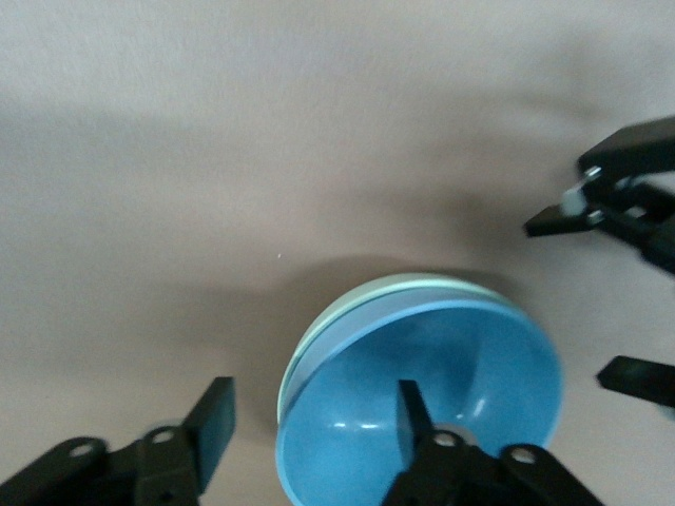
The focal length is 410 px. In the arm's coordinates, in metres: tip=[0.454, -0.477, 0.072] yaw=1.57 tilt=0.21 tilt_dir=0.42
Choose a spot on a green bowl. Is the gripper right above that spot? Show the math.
Green bowl: pixel (336, 309)
Spot straight below the gripper: (311, 327)
Offset right in the image ≈ 0.012 m
Offset up in the image ≈ 0.032 m
Image right, in the arm's axes = (cos(yaw), sin(yaw)) = (cos(1.57), sin(1.57)) = (0.001, 1.000)
Image up, in the arm's axes = (-sin(yaw), cos(yaw)) = (-1.000, 0.001)
Move = offset right × image right + offset up × image up = 0.012 × (0.001, 1.000) + 0.032 × (-1.000, 0.001) = (-0.032, 0.012) m
New position = tip + move = (0.454, -0.477) + (-0.032, 0.012) = (0.422, -0.465) m
Distance to move = √((-0.032)² + 0.012²) = 0.034 m
Lined up (within 0.02 m)? 0.034 ≥ 0.02, so no
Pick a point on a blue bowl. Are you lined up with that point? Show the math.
Blue bowl: pixel (469, 369)
Spot straight below the gripper: (311, 327)
Offset right in the image ≈ 0.089 m
Offset up in the image ≈ -0.022 m
Image right, in the arm's axes = (cos(yaw), sin(yaw)) = (cos(1.57), sin(1.57)) = (0.001, 1.000)
Image up, in the arm's axes = (-sin(yaw), cos(yaw)) = (-1.000, 0.001)
Move = offset right × image right + offset up × image up = 0.089 × (0.001, 1.000) + (-0.022) × (-1.000, 0.001) = (0.022, 0.089) m
New position = tip + move = (0.454, -0.477) + (0.022, 0.089) = (0.476, -0.388) m
Distance to move = √(0.022² + 0.089²) = 0.092 m
Lined up (within 0.02 m)? 0.092 ≥ 0.02, so no
